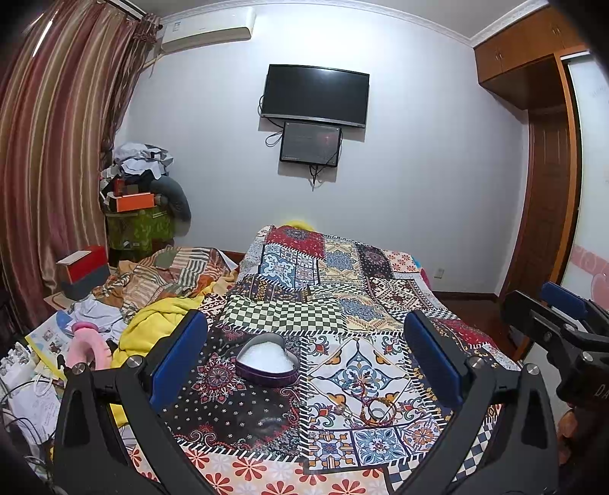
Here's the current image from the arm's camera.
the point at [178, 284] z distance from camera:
91.6 cm
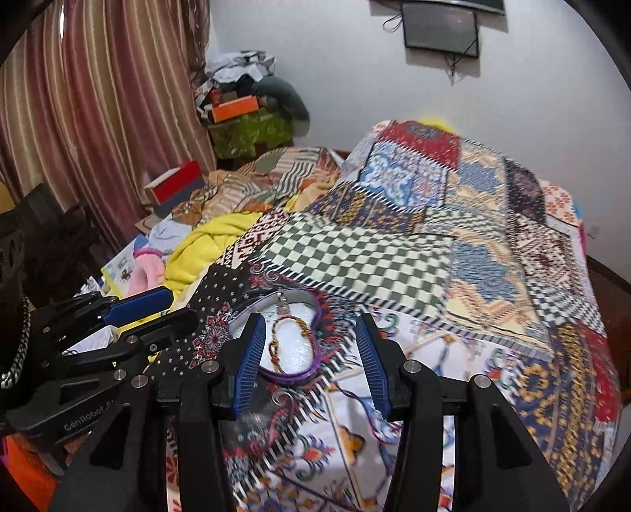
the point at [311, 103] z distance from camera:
141.1 cm
